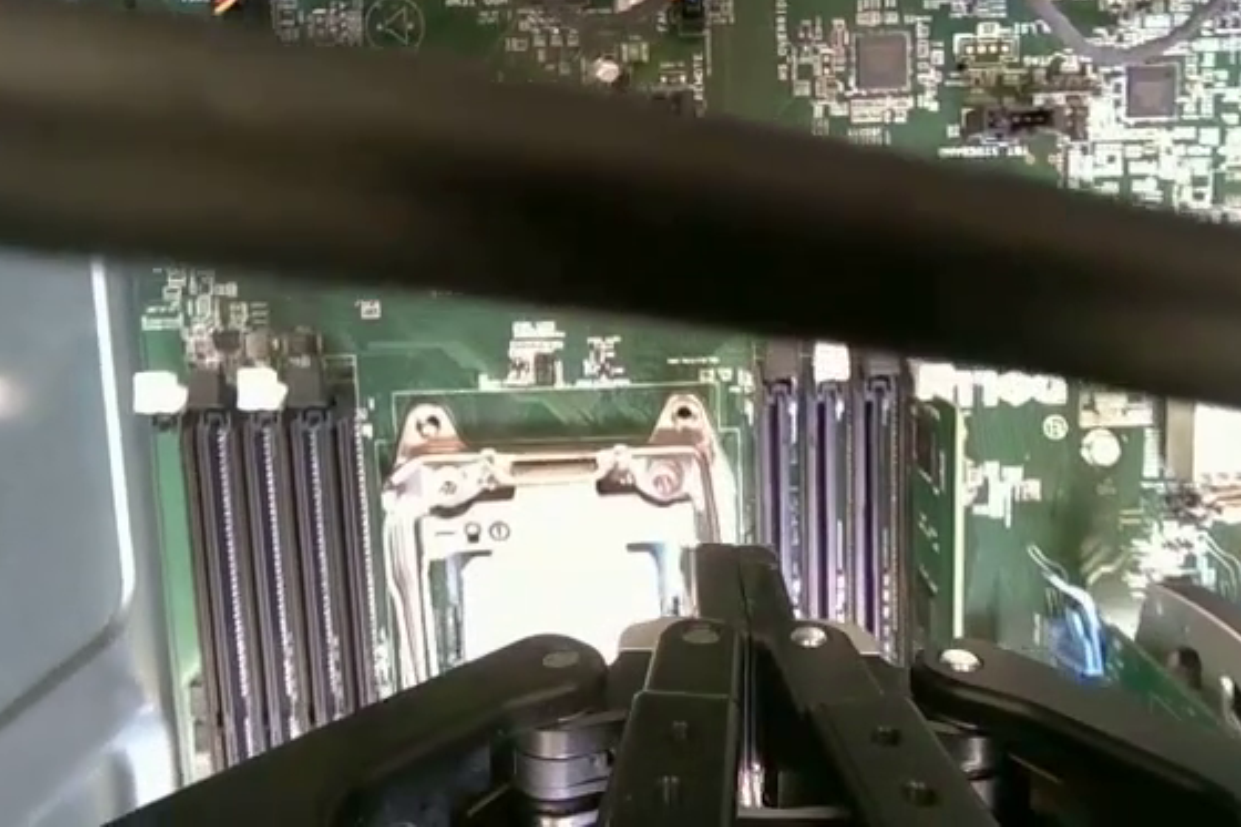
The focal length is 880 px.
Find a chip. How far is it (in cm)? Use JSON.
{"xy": [880, 52], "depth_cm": 18.3}
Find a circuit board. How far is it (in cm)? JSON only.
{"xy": [1053, 493], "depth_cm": 19.5}
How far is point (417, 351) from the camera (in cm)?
18.9
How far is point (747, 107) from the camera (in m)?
0.184
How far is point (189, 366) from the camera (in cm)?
18.8
